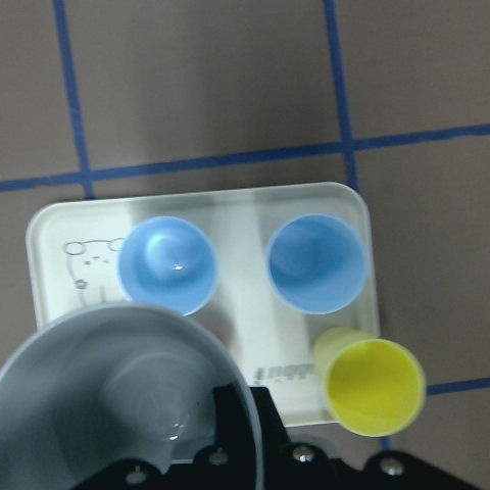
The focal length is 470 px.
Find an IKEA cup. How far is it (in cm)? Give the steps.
Position in the image: (373, 380)
Edges: (349, 430), (380, 339)
Apparent span = √((380 - 349)² + (430 - 339)²) = 96 px
True span ≈ 7.3 cm
Distance from the camera = focal length · true span / apparent span = 470 · 7.3 / 96 = 35.7 cm
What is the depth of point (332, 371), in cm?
39.0
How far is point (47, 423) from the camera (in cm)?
17.2
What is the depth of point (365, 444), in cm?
40.6
